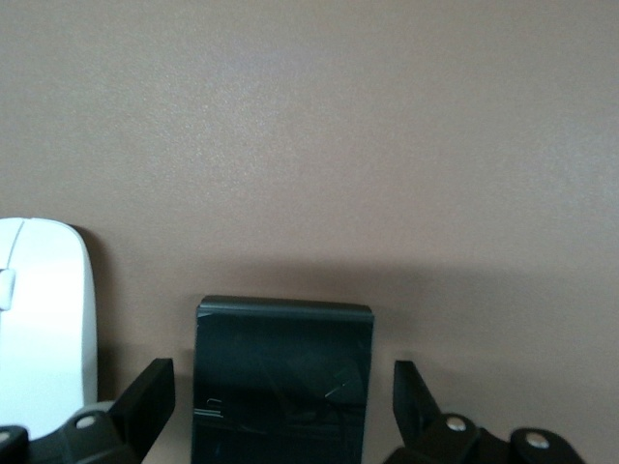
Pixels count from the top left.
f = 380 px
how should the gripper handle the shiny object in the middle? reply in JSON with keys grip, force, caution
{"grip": "close the fingers on its left and right sides", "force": "gentle", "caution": "the glossy surface may be slippery and could scratch"}
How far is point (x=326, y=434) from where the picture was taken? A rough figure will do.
15 cm
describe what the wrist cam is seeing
A plain beige-brown surface with a white computer mouse partly in view at the left, a glossy black rectangular object at the bottom center, and two black gripper fingers at the bottom edge.
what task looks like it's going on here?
Probably picking up the black object
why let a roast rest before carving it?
Resting lets the juices settle back into the meat so less runs out when you cut it.
